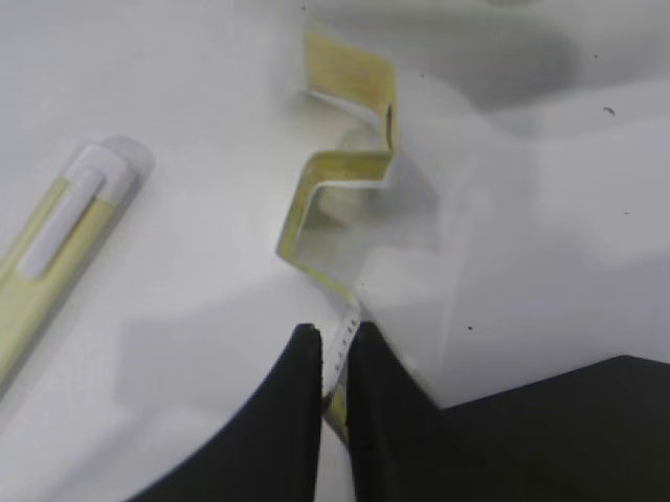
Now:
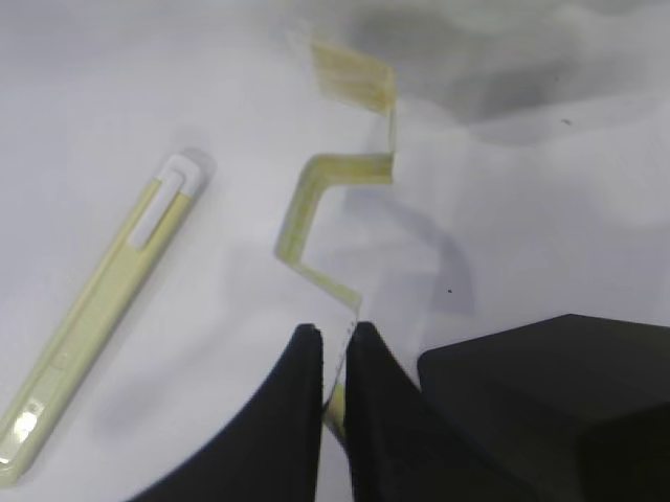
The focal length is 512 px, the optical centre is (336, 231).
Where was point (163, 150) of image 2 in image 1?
[78, 138]
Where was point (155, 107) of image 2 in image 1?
[67, 80]
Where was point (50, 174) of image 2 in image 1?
out of view
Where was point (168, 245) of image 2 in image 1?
[83, 270]
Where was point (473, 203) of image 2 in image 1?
[494, 210]
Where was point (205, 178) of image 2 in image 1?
[136, 176]
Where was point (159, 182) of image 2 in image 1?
[66, 183]
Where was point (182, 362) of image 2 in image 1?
[103, 433]
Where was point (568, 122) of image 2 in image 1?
[610, 108]
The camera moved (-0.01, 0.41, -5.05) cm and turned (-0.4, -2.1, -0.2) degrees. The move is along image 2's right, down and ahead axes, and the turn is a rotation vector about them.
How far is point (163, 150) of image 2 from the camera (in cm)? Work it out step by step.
Match in image 1: (78, 138)
Lens distortion: small
Corrected for the turn = (78, 138) rotated by (0.4, 2.1, 0.2) degrees = (101, 135)
Parallax in x = 101 - 163 = -62 px
Pixels from centre = 101 - 336 = -235 px
Depth = (focal length * move right - pixels from centre * move ahead) / parallax = (512 * (-0.01) - (-235) * (-5.05)) / (-62) = (-5.12 - 1186.75) / (-62) = -1191.87 / (-62) = 19.2 cm
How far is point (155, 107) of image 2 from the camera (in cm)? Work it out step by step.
Match in image 1: (67, 80)
Lens distortion: small
Corrected for the turn = (67, 80) rotated by (0.4, 2.1, 0.2) degrees = (91, 78)
Parallax in x = 91 - 155 = -64 px
Pixels from centre = 91 - 336 = -245 px
Depth = (focal length * move right - pixels from centre * move ahead) / parallax = (512 * (-0.01) - (-245) * (-5.05)) / (-64) = (-5.12 - 1237.25) / (-64) = -1242.37 / (-64) = 19.4 cm
